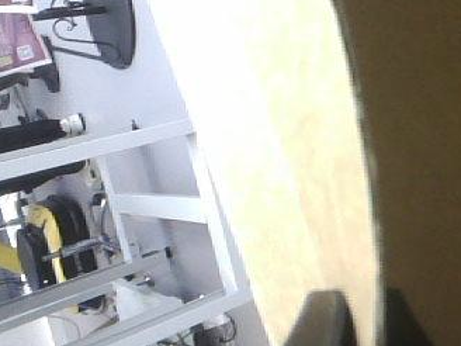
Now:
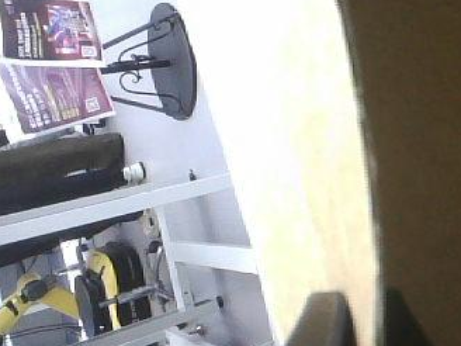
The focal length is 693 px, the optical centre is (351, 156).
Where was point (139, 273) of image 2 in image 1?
[83, 226]
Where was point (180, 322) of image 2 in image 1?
[127, 274]
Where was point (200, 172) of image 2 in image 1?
[142, 121]
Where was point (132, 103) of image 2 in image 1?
[68, 51]
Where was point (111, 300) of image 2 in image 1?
[55, 253]
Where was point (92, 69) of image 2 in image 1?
[22, 15]
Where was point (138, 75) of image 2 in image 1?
[73, 22]
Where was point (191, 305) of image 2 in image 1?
[138, 257]
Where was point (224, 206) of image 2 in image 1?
[168, 155]
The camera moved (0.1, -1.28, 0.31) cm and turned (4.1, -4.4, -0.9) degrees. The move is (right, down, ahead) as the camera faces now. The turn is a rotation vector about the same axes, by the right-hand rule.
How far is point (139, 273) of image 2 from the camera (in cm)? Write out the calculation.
Match in image 1: (83, 226)
Lens distortion: small
With the camera's turn undone = (83, 226) rotated by (-4.1, 4.4, 0.9) degrees = (139, 270)
Shift in y = 270 - 273 = -3 px, too small to triangulate
Depth ≈ 355.6 cm
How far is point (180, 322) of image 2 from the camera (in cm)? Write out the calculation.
Match in image 1: (127, 274)
Lens distortion: small
With the camera's turn undone = (127, 274) rotated by (-4.1, 4.4, 0.9) degrees = (180, 319)
Shift in y = 319 - 322 = -3 px, too small to triangulate
Depth ≈ 321.8 cm
